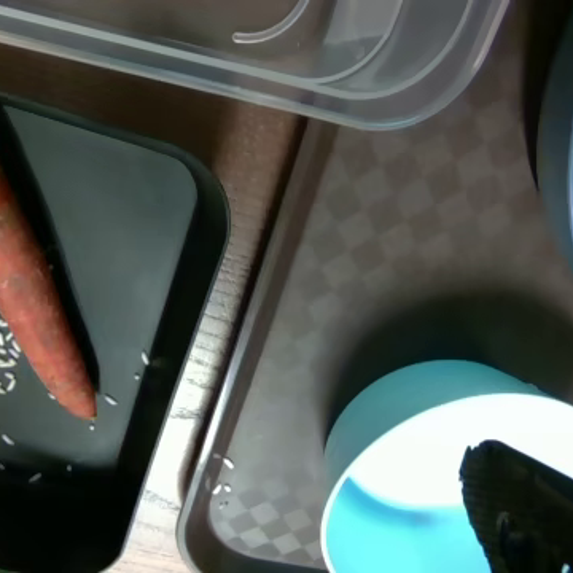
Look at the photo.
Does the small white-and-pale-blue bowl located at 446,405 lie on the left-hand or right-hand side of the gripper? The small white-and-pale-blue bowl located at 446,405 is positioned to the gripper's right.
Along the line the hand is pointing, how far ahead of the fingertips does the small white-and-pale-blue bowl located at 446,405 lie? Counting only the direction the gripper points, the small white-and-pale-blue bowl located at 446,405 is ahead of the jaw tips by 74 mm.
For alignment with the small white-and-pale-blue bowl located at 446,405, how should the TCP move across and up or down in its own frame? The in-plane displacement from the gripper axis to the small white-and-pale-blue bowl located at 446,405 amounts to 82 mm to the right and 45 mm down.
